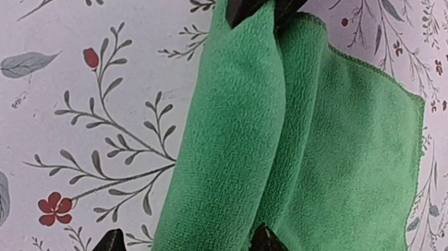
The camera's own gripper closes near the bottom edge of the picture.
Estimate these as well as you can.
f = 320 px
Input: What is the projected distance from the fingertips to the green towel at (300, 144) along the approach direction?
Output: Counting only the direction the gripper points, the green towel at (300, 144) is ahead of the jaw tips by 56 millimetres.
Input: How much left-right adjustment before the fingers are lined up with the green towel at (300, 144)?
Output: The left/right gap between the gripper fingers and the green towel at (300, 144) measures 56 millimetres right.
